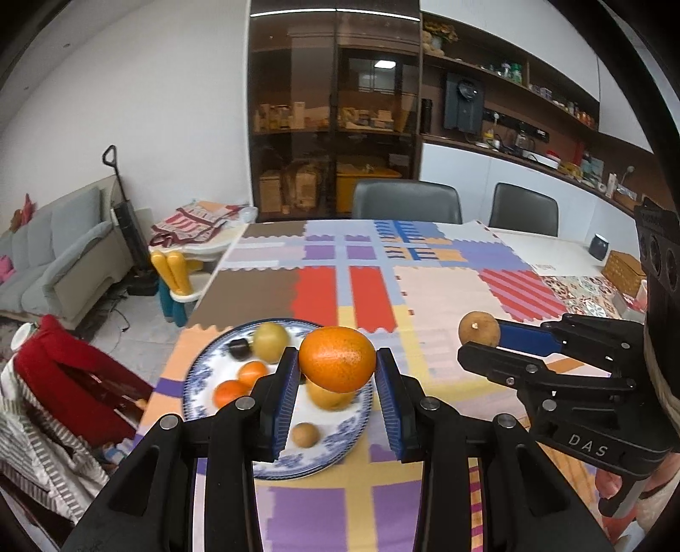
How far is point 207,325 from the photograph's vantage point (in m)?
0.365

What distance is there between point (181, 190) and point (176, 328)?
0.940 m

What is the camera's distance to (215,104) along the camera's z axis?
1186 millimetres

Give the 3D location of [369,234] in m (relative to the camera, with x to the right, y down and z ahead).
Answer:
(0.084, -0.140, 0.654)

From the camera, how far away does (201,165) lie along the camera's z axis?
1406 millimetres

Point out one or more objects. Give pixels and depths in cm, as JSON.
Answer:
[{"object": "blue-patterned plate", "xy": [200, 374], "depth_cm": 28.0}, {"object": "table", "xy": [446, 297], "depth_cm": 43.9}, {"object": "large orange", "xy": [337, 359], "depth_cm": 10.9}]

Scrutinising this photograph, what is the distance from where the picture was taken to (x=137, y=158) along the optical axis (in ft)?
4.200

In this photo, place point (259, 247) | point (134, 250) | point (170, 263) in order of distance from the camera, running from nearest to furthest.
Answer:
1. point (259, 247)
2. point (170, 263)
3. point (134, 250)

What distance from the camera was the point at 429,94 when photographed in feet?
3.986

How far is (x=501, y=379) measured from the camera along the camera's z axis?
118 millimetres

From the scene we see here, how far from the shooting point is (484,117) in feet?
4.120

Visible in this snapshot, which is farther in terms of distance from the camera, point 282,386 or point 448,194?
point 448,194

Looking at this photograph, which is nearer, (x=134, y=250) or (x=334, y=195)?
(x=334, y=195)

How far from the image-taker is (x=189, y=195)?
1.511 m

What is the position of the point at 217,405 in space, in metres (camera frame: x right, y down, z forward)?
(-0.124, 0.121, 0.232)

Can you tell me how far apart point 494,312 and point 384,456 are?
0.322 m

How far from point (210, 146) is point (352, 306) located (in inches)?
61.41

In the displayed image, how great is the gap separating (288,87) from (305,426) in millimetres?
1429
